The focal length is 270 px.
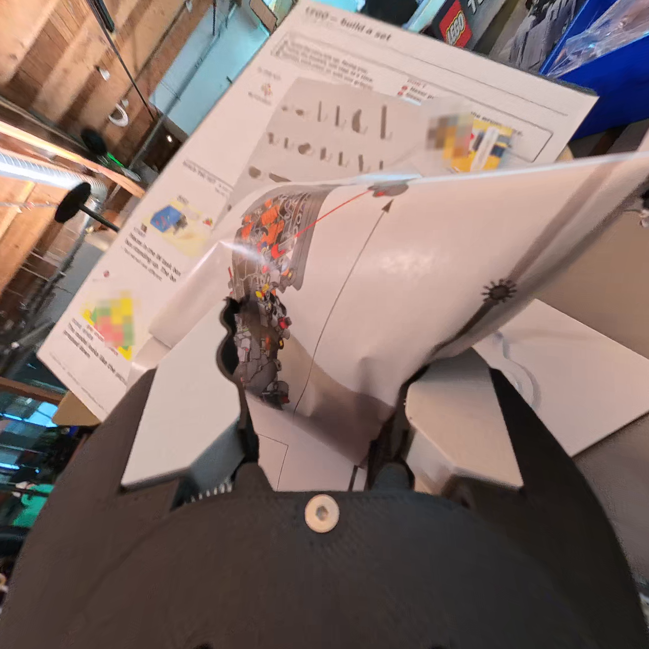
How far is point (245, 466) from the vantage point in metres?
0.06

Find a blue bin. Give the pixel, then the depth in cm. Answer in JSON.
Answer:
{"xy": [614, 70], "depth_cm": 31.1}

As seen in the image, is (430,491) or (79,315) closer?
(430,491)

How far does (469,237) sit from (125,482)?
0.10 m

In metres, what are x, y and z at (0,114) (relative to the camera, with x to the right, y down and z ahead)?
(-3.031, -1.969, 2.548)

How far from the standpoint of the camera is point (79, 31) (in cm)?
350.9

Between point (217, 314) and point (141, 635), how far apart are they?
0.09 meters

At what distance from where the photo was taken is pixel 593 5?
1.271ft

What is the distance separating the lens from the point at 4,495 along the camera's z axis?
130.39 inches

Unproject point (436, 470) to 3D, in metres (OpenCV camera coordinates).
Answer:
(0.026, 0.034, 0.064)

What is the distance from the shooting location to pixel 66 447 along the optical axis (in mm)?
3907

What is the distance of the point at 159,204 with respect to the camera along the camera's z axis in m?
0.25

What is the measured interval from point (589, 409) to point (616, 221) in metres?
0.22

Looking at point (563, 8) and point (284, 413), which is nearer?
point (284, 413)

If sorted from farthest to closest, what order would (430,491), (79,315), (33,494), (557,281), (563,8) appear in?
1. (33,494)
2. (563,8)
3. (557,281)
4. (79,315)
5. (430,491)

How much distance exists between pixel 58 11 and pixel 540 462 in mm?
5747

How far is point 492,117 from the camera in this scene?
21.3cm

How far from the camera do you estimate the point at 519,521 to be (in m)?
0.05
